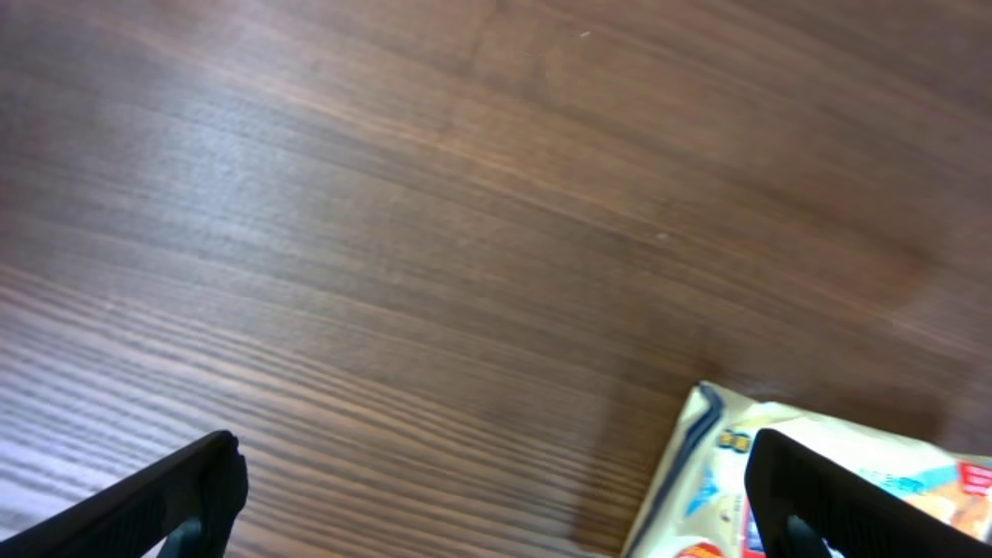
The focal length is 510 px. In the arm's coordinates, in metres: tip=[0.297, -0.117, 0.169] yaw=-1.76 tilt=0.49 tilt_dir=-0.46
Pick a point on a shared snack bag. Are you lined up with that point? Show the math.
Shared snack bag: at (693, 524)
Spot straight below the gripper: (447, 346)
Error right in the image ≈ 0.132 m
Error up in the image ≈ -0.094 m
Image right, in the arm's axes = (cos(yaw), sin(yaw)) = (cos(-1.76), sin(-1.76)) = (-0.188, -0.982)
Image up, in the arm's axes = (-sin(yaw), cos(yaw)) = (0.982, -0.188)
Move = error right × image right + error up × image up = 0.132 × (-0.188, -0.982) + (-0.094) × (0.982, -0.188) = (-0.117, -0.112) m
New position = tip + move = (0.297, -0.117) + (-0.117, -0.112) = (0.180, -0.229) m
Length of the move = √((-0.117)² + (-0.112)²) = 0.162 m
Lined up (within 0.02 m)? 0.162 ≥ 0.02, so no
